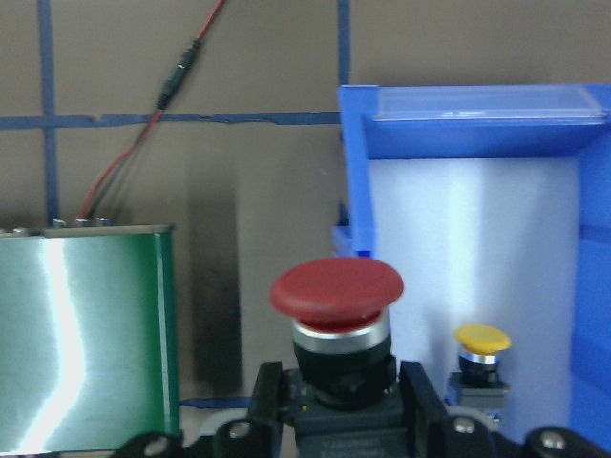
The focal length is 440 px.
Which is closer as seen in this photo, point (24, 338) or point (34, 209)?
point (24, 338)

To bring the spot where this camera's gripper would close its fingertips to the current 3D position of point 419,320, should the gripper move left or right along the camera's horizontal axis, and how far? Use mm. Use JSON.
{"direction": "right", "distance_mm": 76}

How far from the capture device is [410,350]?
1.144ft

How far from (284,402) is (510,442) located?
0.062m

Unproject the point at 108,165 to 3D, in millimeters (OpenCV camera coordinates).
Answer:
(-162, -52, 361)

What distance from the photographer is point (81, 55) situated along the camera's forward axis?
1.155 feet

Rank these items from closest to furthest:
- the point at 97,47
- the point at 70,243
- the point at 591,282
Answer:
the point at 70,243 → the point at 591,282 → the point at 97,47

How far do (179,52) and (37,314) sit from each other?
221 mm

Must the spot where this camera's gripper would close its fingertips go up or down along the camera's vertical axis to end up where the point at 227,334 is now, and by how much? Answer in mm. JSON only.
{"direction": "down", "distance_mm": 32}

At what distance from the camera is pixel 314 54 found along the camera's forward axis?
0.356m

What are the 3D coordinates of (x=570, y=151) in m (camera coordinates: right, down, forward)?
(0.198, -0.059, 0.333)

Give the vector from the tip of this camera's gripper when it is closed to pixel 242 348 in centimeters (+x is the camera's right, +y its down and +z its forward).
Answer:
(-6.7, 4.4, 21.7)

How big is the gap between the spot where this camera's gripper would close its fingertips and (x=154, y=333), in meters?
0.185

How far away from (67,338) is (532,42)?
416mm

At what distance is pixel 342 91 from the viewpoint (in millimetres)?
308

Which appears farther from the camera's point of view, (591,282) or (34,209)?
(34,209)

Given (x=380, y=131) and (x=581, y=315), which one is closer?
(x=380, y=131)

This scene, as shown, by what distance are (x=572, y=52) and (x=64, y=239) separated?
0.410 m

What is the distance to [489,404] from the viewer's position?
1.047 ft

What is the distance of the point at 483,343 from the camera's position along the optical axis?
31.9 centimetres

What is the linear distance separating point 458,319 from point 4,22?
429mm

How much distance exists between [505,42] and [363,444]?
35.1cm

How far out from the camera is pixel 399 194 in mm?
337

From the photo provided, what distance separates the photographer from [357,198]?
9.63 inches

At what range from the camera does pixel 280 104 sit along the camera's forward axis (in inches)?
14.13

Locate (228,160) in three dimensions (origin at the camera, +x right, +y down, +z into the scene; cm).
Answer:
(-6.4, -5.6, 36.2)

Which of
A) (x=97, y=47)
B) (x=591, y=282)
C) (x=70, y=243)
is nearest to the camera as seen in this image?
(x=70, y=243)
